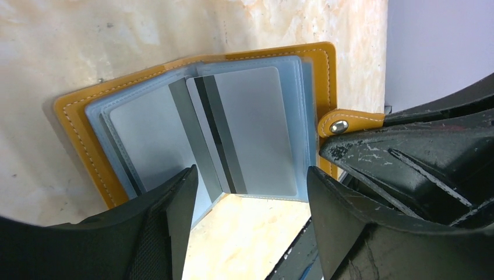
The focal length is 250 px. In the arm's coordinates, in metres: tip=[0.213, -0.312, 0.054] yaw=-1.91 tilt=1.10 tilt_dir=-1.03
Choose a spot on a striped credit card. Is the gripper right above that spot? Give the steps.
Striped credit card: at (256, 128)
Where the gripper would land: (230, 168)
Offset right in the image ≈ -0.002 m
Offset up in the image ≈ 0.026 m
Image right, in the arm's axes = (cos(yaw), sin(yaw)) = (cos(-1.91), sin(-1.91)) = (-0.333, -0.943)
Image up, in the arm's axes = (-sin(yaw), cos(yaw)) = (0.943, -0.333)
Move = offset right × image right + offset up × image up = -0.002 × (-0.333, -0.943) + 0.026 × (0.943, -0.333) = (0.025, -0.007) m
New position = tip + move = (0.213, -0.312) + (0.025, -0.007) = (0.238, -0.319) m
Length of the move = √(0.025² + (-0.007)²) = 0.026 m
Lined up (within 0.02 m)? 0.026 ≥ 0.02, so no
